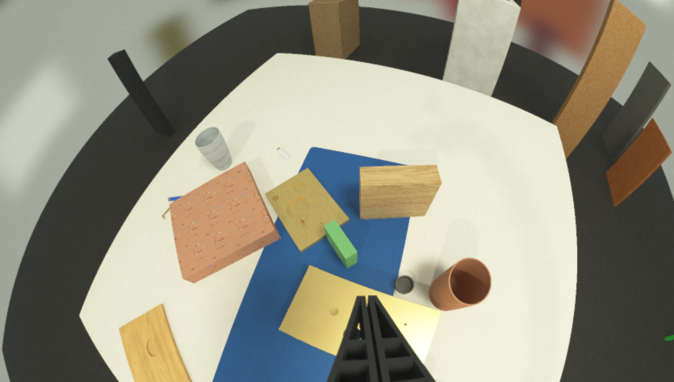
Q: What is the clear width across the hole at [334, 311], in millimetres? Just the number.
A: 13
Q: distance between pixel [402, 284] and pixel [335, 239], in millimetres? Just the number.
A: 137
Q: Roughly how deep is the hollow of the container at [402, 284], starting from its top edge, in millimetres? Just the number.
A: 10
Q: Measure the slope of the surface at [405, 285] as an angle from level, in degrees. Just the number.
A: 1
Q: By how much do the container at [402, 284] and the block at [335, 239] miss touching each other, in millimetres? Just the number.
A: 73
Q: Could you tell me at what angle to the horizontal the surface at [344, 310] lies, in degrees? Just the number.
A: 0
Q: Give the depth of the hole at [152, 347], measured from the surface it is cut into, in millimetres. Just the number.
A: 5
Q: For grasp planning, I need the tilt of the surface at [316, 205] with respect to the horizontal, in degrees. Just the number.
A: 0
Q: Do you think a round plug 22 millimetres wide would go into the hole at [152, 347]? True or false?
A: True.
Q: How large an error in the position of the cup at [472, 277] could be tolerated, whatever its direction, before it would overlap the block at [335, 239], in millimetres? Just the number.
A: 132
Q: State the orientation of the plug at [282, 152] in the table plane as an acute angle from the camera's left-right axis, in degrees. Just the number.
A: 50
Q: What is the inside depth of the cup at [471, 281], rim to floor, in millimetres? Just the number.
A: 97
